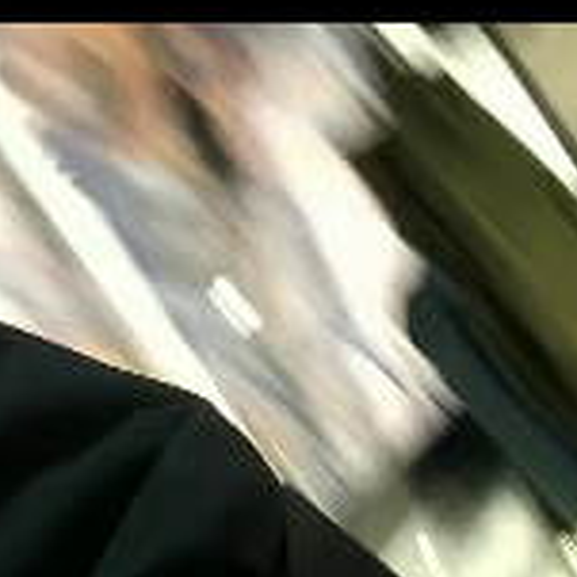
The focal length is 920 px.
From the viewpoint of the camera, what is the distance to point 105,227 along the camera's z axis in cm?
64.1

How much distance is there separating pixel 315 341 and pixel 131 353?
163mm

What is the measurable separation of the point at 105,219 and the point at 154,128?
90mm

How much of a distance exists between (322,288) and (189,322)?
0.139 m

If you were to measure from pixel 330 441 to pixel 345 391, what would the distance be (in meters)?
0.050

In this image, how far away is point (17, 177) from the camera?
0.615 meters

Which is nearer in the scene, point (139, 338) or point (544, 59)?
point (139, 338)

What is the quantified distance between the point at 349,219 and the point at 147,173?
17.9 cm

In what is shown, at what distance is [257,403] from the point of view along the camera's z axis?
0.651 meters

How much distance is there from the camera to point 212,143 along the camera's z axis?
2.348 ft

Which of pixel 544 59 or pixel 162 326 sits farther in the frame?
pixel 544 59

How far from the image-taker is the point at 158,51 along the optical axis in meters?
0.690

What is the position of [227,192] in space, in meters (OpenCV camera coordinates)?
(-0.048, -0.074, 0.720)

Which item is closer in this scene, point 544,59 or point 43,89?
point 43,89

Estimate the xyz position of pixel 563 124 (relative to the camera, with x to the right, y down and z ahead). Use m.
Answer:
(0.270, -0.161, 0.926)

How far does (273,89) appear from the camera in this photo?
734mm

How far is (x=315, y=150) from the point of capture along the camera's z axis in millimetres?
756

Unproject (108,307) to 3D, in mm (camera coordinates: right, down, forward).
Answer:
(-120, 13, 614)

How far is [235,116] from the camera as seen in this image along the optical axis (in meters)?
0.722

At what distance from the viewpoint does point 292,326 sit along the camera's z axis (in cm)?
70.6

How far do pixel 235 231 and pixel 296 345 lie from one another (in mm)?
100
